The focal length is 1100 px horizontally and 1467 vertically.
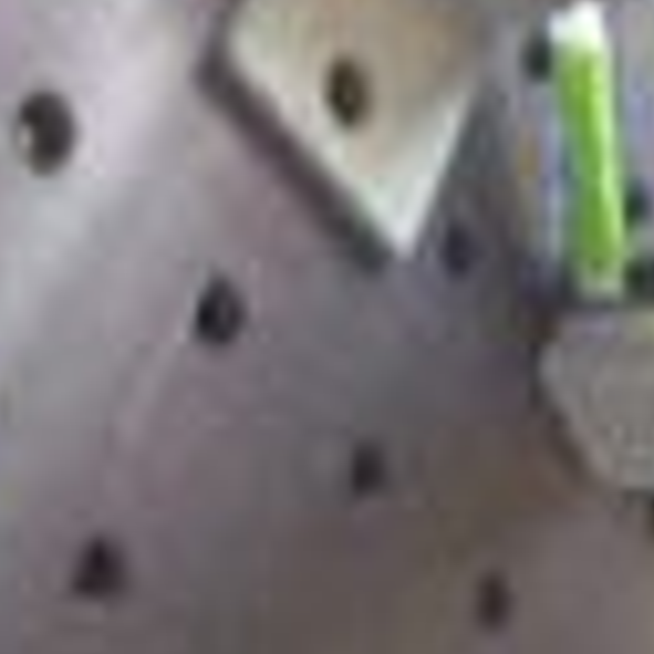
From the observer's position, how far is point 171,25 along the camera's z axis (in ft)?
0.38

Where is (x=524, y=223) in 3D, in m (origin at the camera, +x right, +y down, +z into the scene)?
(0.026, -0.010, 0.144)

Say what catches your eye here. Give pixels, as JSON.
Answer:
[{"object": "green band", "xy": [586, 140]}]

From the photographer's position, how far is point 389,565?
0.13 m

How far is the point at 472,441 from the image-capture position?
0.14 metres

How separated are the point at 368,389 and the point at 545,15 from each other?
40 millimetres

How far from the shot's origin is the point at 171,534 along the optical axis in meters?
0.12

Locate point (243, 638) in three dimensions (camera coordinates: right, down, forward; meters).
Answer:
(-0.009, 0.026, 0.121)

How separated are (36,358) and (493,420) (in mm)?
61

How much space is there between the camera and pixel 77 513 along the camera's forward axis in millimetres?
111

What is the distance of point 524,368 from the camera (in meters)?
0.14

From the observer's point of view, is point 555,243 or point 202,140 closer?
point 202,140

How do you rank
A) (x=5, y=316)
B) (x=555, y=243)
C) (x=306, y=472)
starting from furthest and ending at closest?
(x=555, y=243) → (x=306, y=472) → (x=5, y=316)

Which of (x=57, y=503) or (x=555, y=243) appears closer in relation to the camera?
(x=57, y=503)

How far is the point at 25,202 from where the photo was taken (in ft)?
0.35

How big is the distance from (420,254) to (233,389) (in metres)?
0.03

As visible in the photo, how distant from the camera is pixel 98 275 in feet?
0.37
